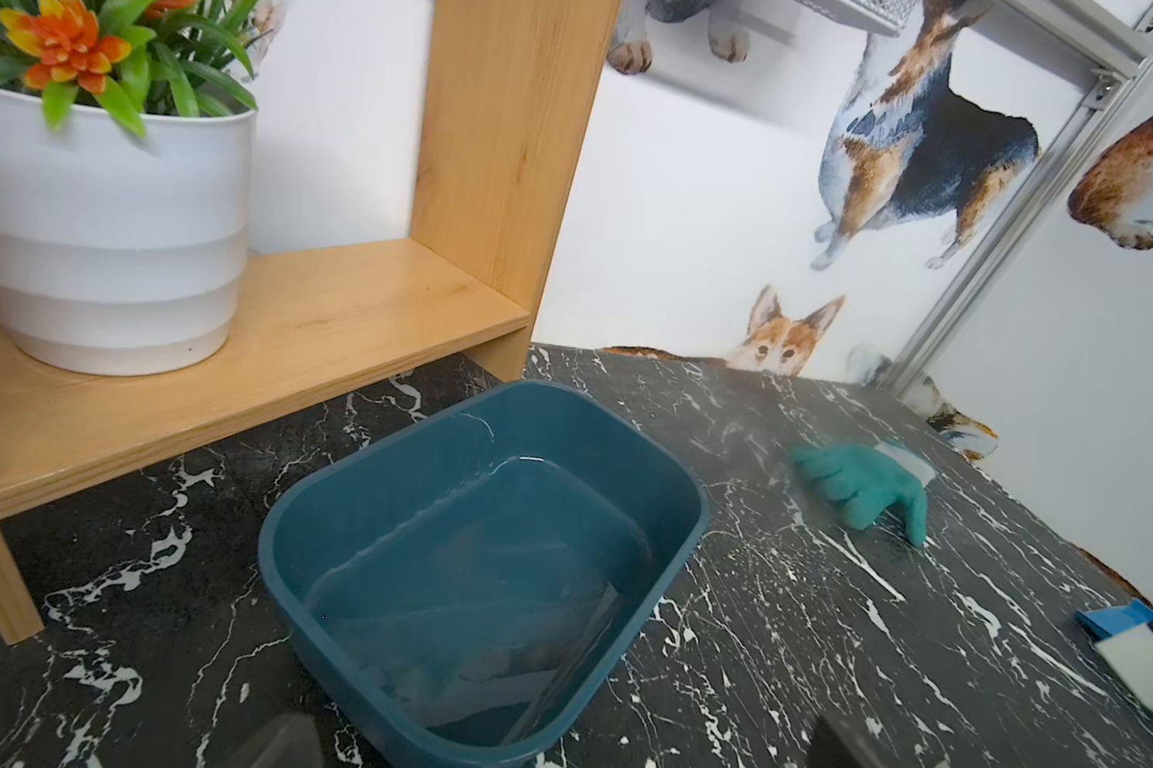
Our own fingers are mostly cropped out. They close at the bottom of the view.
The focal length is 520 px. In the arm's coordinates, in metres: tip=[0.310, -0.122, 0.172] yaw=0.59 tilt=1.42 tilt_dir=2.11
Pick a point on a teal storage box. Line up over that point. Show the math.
Teal storage box: pixel (472, 560)
Going straight down, the gripper lands: below the picture
Offset right in the picture ≈ -0.012 m
Offset up in the picture ≈ 0.174 m
Picture right, in the arm's axes = (cos(yaw), sin(yaw)) = (cos(0.59), sin(0.59)) = (0.831, 0.556)
Picture up, in the arm's axes = (-sin(yaw), cos(yaw)) = (-0.556, 0.831)
Move = offset right × picture right + offset up × picture up = -0.012 × (0.831, 0.556) + 0.174 × (-0.556, 0.831) = (-0.107, 0.138) m
Target = tip + move = (0.310, -0.122) + (-0.107, 0.138) = (0.203, 0.016) m
Length of the move = √((-0.107)² + 0.138²) = 0.175 m
Already lined up (within 0.02 m)? 0.175 ≥ 0.02, so no
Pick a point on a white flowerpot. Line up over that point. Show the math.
White flowerpot: pixel (88, 222)
Going straight down, the gripper lands: below the picture
Offset right in the picture ≈ -0.186 m
Offset up in the picture ≈ 0.159 m
Picture right, in the arm's axes = (cos(yaw), sin(yaw)) = (cos(0.59), sin(0.59)) = (0.831, 0.556)
Picture up, in the arm's axes = (-sin(yaw), cos(yaw)) = (-0.556, 0.831)
Move = offset right × picture right + offset up × picture up = -0.186 × (0.831, 0.556) + 0.159 × (-0.556, 0.831) = (-0.243, 0.029) m
Target = tip + move = (0.310, -0.122) + (-0.243, 0.029) = (0.067, -0.093) m
Length of the move = √((-0.243)² + 0.029²) = 0.245 m
Already lined up (within 0.02 m)? 0.245 ≥ 0.02, so no
